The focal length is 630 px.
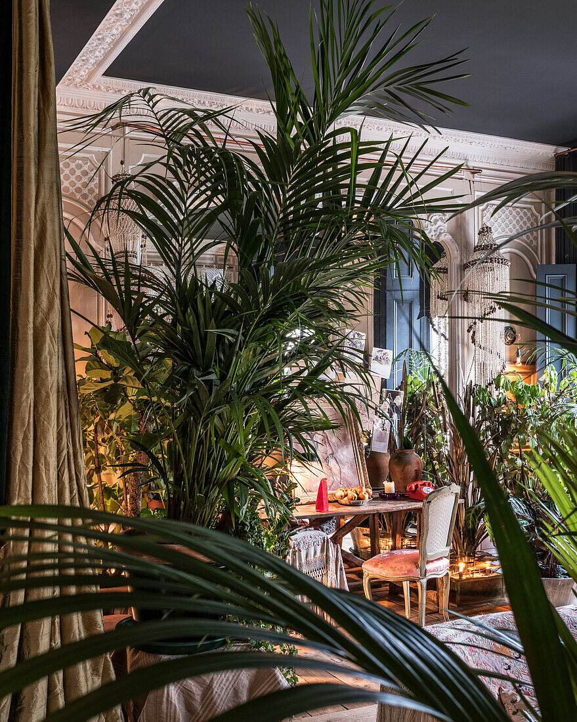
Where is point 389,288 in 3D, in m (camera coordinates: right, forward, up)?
(1.15, 7.17, 0.82)

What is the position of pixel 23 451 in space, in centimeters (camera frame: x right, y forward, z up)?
(-75, 179, -26)

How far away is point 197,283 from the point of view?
214cm

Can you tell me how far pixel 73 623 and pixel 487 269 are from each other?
19.1 feet

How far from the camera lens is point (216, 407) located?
1.97m

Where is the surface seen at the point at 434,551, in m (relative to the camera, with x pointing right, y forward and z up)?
(0.96, 4.14, -1.25)

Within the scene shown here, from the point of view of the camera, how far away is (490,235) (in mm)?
6992

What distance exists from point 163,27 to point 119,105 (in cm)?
308

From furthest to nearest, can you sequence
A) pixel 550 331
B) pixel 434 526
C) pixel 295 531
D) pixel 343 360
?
pixel 434 526 > pixel 295 531 > pixel 343 360 > pixel 550 331

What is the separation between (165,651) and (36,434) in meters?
0.75

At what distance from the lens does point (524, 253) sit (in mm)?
7379

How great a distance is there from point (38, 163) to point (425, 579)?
338 centimetres

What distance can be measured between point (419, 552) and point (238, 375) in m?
2.59

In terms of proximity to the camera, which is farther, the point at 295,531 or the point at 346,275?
the point at 295,531

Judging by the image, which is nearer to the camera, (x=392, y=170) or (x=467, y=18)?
(x=392, y=170)

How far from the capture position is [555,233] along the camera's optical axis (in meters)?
7.44

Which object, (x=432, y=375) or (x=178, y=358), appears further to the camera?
(x=432, y=375)

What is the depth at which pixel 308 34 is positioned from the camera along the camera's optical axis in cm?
491

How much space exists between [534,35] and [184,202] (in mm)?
4054

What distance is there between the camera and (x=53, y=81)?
1929mm

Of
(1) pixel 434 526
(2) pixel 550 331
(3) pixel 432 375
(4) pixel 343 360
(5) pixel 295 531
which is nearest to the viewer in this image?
(2) pixel 550 331

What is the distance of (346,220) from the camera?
202 cm

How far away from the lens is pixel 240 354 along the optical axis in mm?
2020
